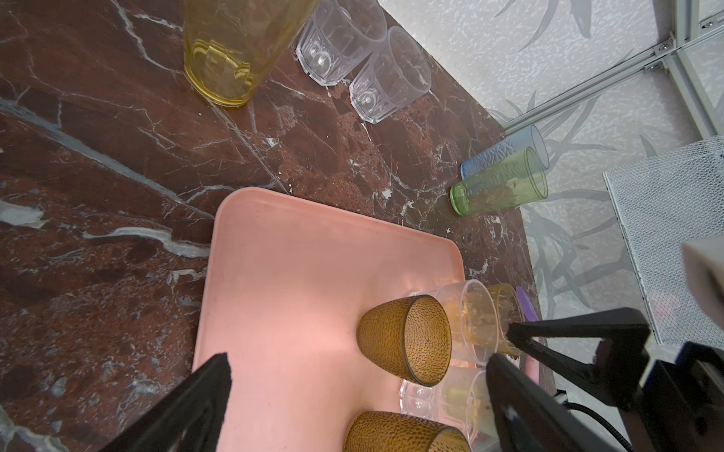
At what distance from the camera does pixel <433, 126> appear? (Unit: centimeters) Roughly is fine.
52 cm
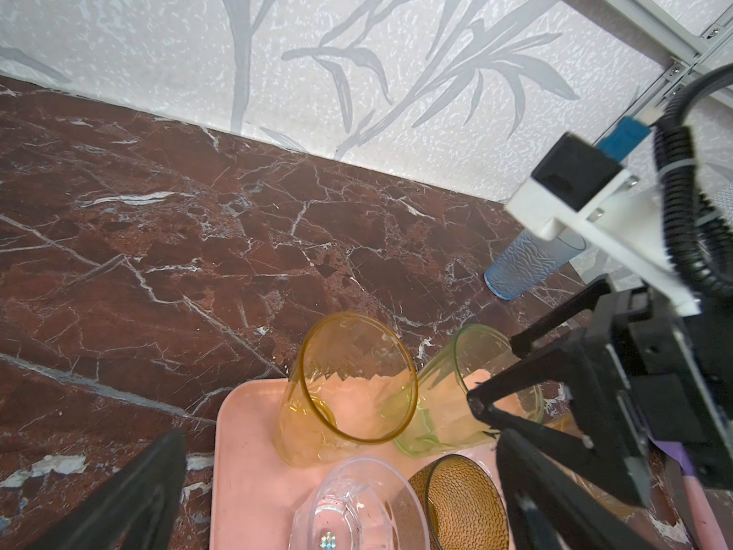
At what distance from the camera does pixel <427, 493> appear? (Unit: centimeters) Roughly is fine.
24 cm
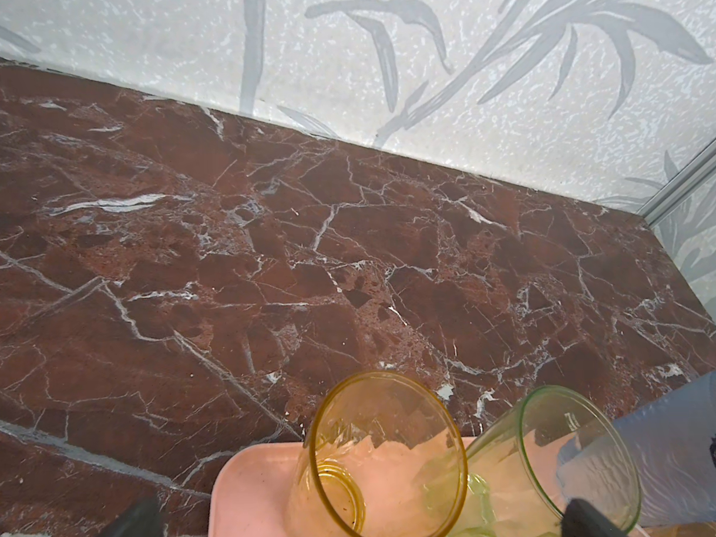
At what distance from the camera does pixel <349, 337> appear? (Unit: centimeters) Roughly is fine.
40 cm
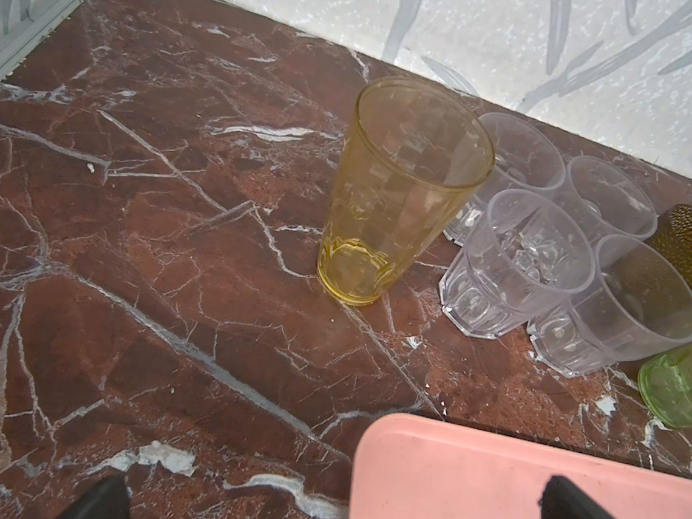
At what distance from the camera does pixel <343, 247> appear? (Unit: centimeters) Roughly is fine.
27 cm
